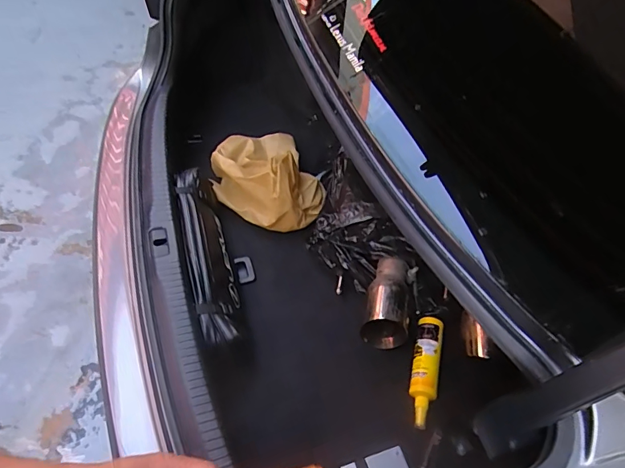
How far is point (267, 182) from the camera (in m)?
1.07
